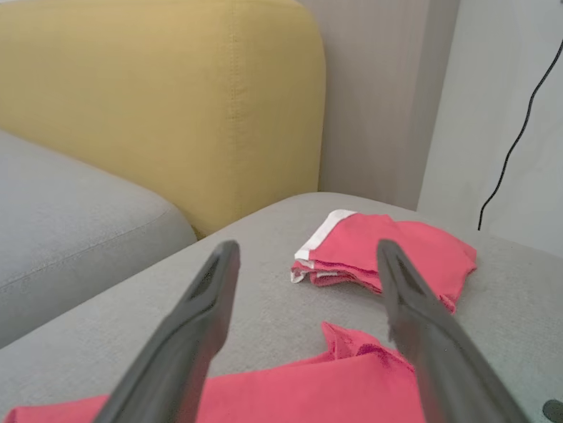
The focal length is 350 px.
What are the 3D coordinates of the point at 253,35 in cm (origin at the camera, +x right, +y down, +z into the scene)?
(-4.3, -28.0, 56.6)

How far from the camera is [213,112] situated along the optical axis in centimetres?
58.3

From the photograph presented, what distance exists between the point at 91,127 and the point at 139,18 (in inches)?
11.49

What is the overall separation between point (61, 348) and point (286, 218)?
28.6 cm

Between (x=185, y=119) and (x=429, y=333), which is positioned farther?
(x=185, y=119)

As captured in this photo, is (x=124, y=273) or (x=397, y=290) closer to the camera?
(x=397, y=290)

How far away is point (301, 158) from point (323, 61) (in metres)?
0.204

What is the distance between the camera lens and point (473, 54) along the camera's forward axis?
0.631 m

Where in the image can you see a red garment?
(305, 408)

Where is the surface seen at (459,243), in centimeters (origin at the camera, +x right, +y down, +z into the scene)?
(19.2, 3.5, 36.2)

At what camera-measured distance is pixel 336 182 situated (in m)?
0.837

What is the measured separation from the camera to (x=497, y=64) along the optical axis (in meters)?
0.614

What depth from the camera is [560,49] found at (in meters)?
0.545

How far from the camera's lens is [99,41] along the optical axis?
0.679m

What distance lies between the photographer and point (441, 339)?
0.228 feet

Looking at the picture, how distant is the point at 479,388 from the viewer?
58mm

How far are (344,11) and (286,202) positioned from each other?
1.364 feet

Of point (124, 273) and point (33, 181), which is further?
point (33, 181)
